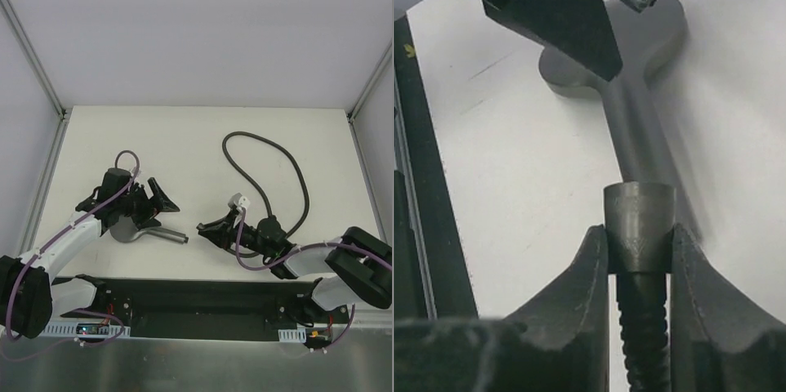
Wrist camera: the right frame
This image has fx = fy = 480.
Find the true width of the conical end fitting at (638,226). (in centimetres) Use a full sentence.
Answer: A grasp on the conical end fitting at (638,226) requires a jaw opening of about 1.9 centimetres.
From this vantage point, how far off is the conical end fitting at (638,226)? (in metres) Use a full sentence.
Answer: The distance between the lens and the conical end fitting at (638,226) is 0.132 metres.
